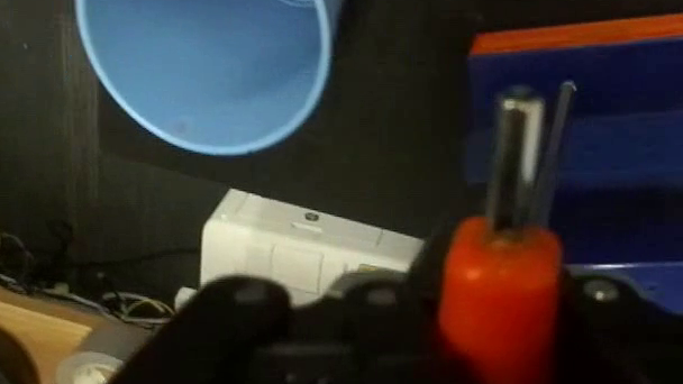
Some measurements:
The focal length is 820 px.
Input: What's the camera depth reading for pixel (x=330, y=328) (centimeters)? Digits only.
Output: 11.7
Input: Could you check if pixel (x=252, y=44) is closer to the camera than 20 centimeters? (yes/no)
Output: no
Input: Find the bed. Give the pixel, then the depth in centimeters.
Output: bed not found
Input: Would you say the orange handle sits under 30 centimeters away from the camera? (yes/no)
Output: yes
